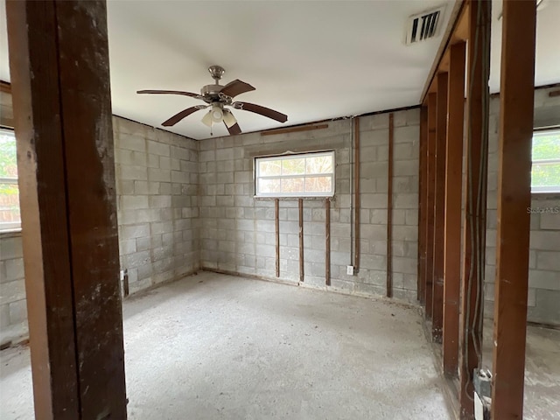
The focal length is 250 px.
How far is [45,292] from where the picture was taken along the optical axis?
0.58 meters

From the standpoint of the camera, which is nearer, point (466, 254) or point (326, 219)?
point (466, 254)

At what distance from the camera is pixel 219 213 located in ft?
14.2

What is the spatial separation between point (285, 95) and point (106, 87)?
212cm

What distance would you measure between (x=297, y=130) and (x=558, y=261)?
3.14 m

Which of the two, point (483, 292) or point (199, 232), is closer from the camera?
point (483, 292)

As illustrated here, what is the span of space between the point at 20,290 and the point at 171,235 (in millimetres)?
1812

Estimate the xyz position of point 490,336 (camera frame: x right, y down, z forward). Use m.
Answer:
(1.89, 1.14, 2.26)

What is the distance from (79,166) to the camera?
621 mm

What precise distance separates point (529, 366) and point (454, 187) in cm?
158

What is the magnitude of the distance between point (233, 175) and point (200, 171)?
70 cm

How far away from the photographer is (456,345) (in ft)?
5.86

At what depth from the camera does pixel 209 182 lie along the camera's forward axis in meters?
4.36

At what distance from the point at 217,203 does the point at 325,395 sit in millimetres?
3270

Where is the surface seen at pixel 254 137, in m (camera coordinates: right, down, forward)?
(-0.40, -1.12, 3.91)

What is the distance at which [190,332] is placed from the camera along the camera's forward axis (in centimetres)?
248

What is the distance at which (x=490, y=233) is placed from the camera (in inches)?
103

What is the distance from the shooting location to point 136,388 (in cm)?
177

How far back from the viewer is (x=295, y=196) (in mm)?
3672

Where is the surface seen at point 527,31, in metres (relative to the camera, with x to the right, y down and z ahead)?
(0.95, -0.69, 0.96)

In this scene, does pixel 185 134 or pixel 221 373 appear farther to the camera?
pixel 185 134

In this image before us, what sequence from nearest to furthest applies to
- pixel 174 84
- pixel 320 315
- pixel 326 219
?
1. pixel 174 84
2. pixel 320 315
3. pixel 326 219

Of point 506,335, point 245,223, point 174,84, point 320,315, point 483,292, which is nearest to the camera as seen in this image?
point 506,335
